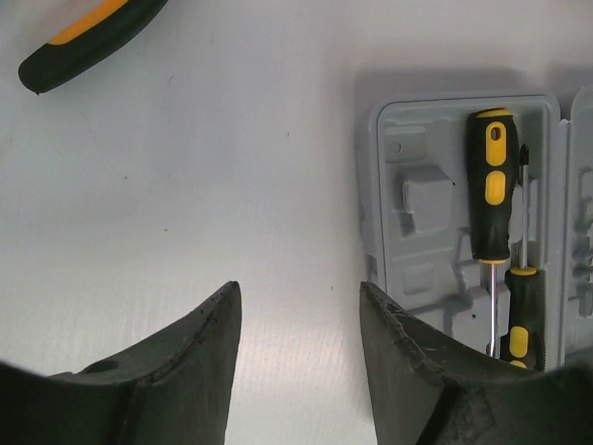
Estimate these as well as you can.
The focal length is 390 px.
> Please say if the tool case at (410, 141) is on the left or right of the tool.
Right
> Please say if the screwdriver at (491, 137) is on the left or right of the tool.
Right
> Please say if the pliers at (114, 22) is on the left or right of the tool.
Left
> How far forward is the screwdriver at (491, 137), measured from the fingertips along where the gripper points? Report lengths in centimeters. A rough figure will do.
9 centimeters
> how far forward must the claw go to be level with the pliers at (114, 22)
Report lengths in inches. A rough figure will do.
3 inches
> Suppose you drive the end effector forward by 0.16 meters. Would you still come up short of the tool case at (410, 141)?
No
